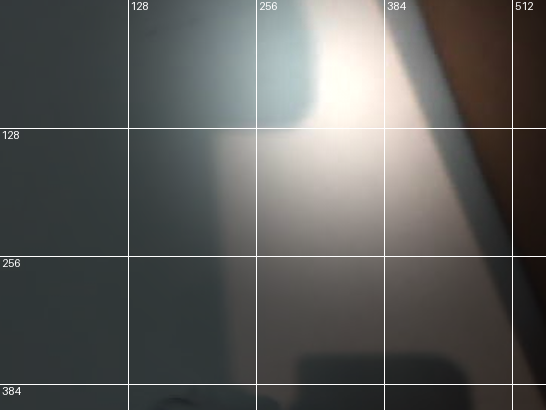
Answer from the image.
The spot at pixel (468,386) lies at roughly 12.1 cm from the camera.
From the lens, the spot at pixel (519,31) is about 8.5 cm away.
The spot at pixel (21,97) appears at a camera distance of 12.0 cm.
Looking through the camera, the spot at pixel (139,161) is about 12.0 cm away.
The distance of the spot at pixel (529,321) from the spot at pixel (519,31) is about 5.7 cm.
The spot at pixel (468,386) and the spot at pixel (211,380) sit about 4.6 cm from each other.
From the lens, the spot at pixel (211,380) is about 12.0 cm away.
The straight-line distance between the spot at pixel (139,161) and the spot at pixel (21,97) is 2.3 cm.
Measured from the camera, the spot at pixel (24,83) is 12.0 cm away.
